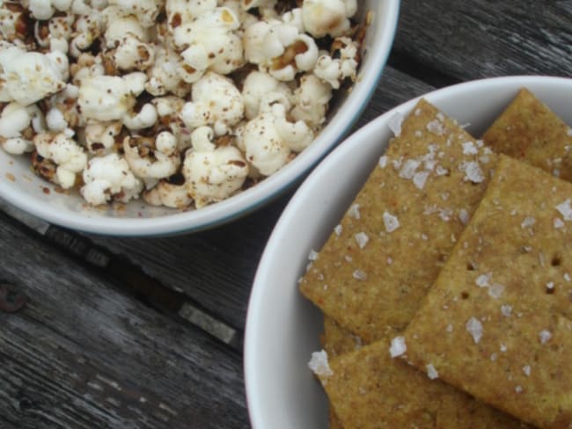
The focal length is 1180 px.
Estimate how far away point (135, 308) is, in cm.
44.8
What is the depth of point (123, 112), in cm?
40.1
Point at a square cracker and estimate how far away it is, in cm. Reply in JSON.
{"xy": [400, 226], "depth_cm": 37.1}
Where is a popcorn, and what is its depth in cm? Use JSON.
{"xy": [212, 169], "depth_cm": 39.1}
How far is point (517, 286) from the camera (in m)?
0.35
